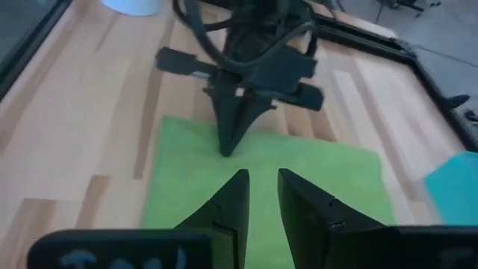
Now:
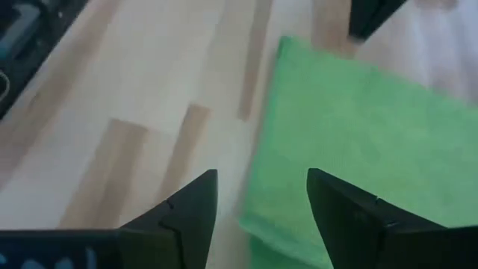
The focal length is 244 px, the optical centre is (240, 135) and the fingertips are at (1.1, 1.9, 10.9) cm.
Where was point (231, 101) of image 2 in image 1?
[127, 168]
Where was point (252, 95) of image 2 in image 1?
[144, 160]
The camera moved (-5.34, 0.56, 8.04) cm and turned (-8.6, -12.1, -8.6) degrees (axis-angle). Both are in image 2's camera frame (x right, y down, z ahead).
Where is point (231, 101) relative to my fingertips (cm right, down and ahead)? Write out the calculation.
Match in image 1: (127, 168)
Lens distortion: small
With the camera's turn undone = (127, 168) rotated by (8.6, 12.1, 8.6) degrees = (184, 118)
Disparity in x = 184 - 231 = -47 px
Pixels from centre = 184 - 240 = -56 px
Depth = (focal length * move right - pixels from centre * move ahead) / disparity = (244 * (-5.34) - (-56) * 8.04) / (-47) = (-1302.96 - (-450.24)) / (-47) = -852.72 / (-47) = 18.1 cm
Right of the camera = (x - centre x) * depth / focal length = (231 - 240) * 18.1 / 244 = -0.7 cm
Down from the camera = (y - centre y) * depth / focal length = (101 - 135) * 18.1 / 244 = -2.5 cm
Offset = (right, down, depth) - fingertips = (-0.7, -2.5, 18.1) - (1.1, 1.9, 10.9) = (-1.8, -4.4, 7.2) cm
Between the fingers? no
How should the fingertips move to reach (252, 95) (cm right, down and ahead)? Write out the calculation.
Match in image 1: (144, 160)
Lens distortion: small
With the camera's turn undone = (144, 160) rotated by (8.6, 12.1, 8.6) degrees = (200, 113)
Disparity in x = 200 - 252 = -52 px
Pixels from centre = 200 - 240 = -40 px
Depth = (focal length * move right - pixels from centre * move ahead) / disparity = (244 * (-5.34) - (-40) * 8.04) / (-52) = (-1302.96 - (-321.6)) / (-52) = -981.36 / (-52) = 18.9 cm
Right of the camera = (x - centre x) * depth / focal length = (252 - 240) * 18.9 / 244 = 0.9 cm
Down from the camera = (y - centre y) * depth / focal length = (95 - 135) * 18.9 / 244 = -3.1 cm
Offset = (right, down, depth) - fingertips = (0.9, -3.1, 18.9) - (1.1, 1.9, 10.9) = (-0.2, -5.0, 8.0) cm
Between the fingers? no
